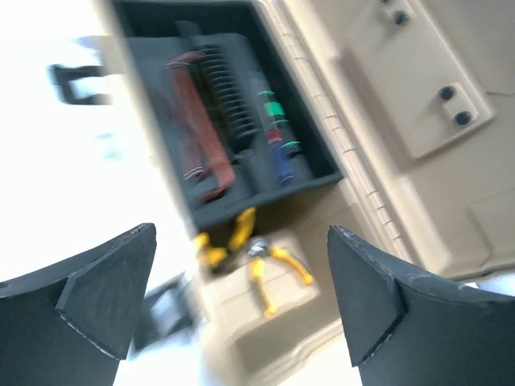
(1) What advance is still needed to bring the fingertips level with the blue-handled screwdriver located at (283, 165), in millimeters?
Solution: roughly 203 mm
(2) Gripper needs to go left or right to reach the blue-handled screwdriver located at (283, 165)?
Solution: right
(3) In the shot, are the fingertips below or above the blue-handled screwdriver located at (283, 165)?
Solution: below
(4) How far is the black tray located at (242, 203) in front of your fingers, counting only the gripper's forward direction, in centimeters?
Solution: roughly 10.9 cm
